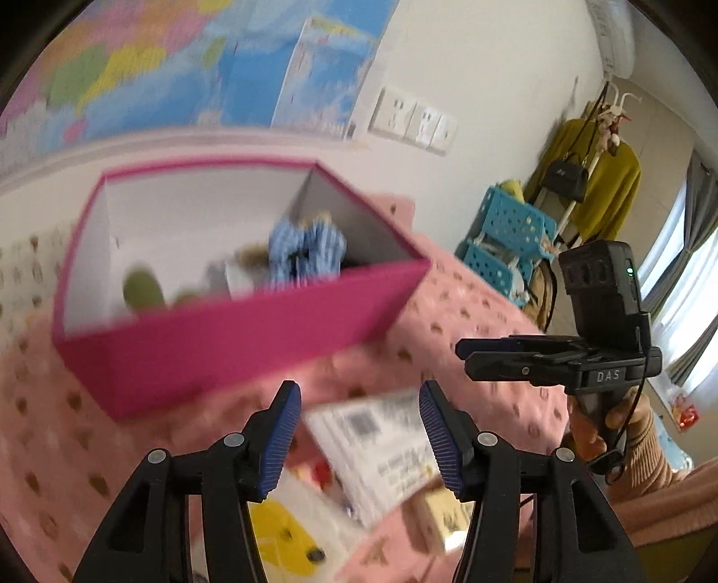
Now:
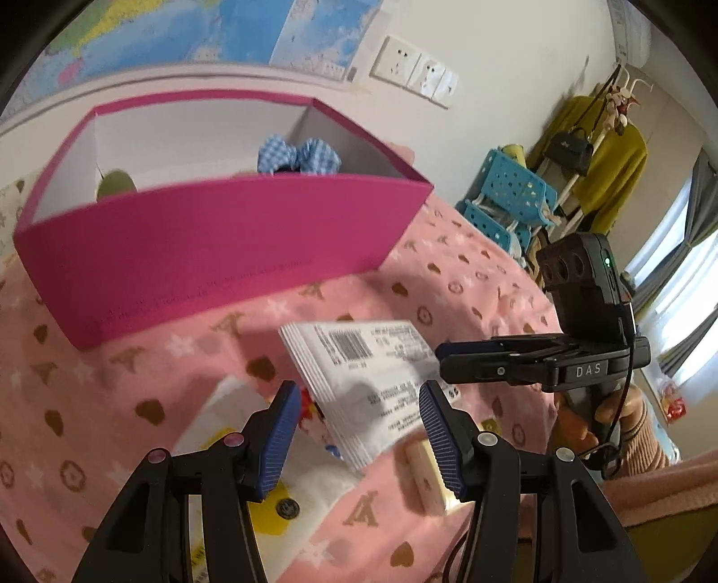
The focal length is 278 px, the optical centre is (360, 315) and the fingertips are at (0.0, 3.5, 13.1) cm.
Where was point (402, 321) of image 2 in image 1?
[407, 389]
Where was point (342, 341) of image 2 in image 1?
[355, 421]
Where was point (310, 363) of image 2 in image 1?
[329, 443]
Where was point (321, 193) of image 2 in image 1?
[330, 298]
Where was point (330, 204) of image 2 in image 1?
[340, 300]
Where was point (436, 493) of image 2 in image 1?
[437, 537]
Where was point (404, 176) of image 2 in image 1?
[406, 255]
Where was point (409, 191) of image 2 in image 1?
[410, 275]
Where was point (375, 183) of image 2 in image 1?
[379, 277]
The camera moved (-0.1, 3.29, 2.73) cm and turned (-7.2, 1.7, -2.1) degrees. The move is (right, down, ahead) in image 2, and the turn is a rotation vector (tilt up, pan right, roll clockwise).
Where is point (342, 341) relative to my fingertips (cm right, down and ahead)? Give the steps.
Same point in image 1: (355, 421)
Lens distortion: too large to triangulate
Depth by eye ~ 15.6 cm
Right of the camera = (x - centre x) * depth / focal length = (342 - 360) * 15.6 / 278 = -1.0 cm
Down from the camera = (y - centre y) * depth / focal length = (341 - 315) * 15.6 / 278 = 1.5 cm
Offset = (right, down, depth) - fingertips = (-1.0, 1.5, 15.6) - (0.0, 3.5, 13.1) = (-1.0, -2.0, 2.5) cm
Between the fingers? no
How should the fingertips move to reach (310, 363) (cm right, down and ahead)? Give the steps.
Same point in image 1: (329, 443)
Lens distortion: too large to triangulate
Depth by eye ~ 13.8 cm
Right of the camera = (x - centre x) * depth / focal length = (310 - 360) * 13.8 / 278 = -2.5 cm
Down from the camera = (y - centre y) * depth / focal length = (363 - 315) * 13.8 / 278 = 2.4 cm
Offset = (right, down, depth) - fingertips = (-2.5, 2.4, 13.8) - (0.0, 3.5, 13.1) = (-2.5, -1.1, 0.7) cm
Between the fingers? maybe
